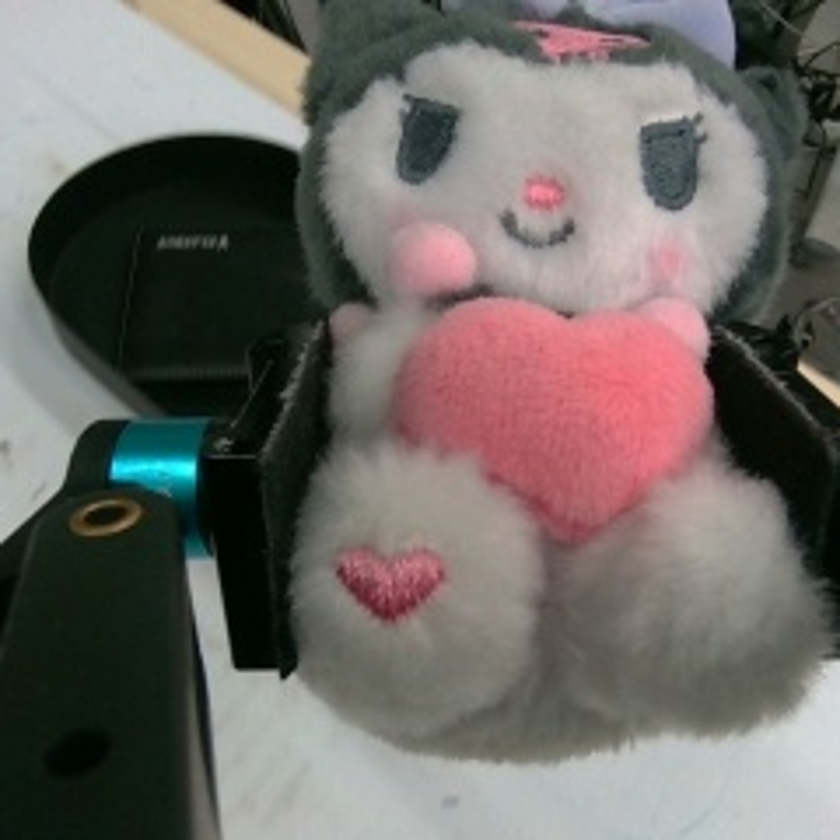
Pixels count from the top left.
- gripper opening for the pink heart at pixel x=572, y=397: 1.2 in
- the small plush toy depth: 3.3 in
